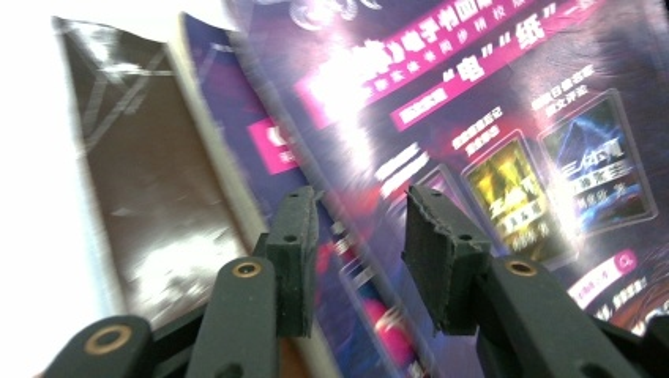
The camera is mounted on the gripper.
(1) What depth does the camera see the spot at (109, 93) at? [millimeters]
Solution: 128 mm
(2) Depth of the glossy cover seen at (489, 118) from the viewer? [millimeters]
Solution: 170 mm
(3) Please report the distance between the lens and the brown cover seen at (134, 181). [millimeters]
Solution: 118 mm
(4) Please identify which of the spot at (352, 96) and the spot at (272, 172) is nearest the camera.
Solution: the spot at (272, 172)
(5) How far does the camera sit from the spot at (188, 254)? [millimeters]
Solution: 115 mm
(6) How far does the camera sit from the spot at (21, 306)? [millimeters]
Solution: 93 mm
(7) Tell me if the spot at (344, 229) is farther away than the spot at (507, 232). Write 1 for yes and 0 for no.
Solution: 0
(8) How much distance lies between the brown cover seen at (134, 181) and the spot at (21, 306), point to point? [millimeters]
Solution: 46 mm
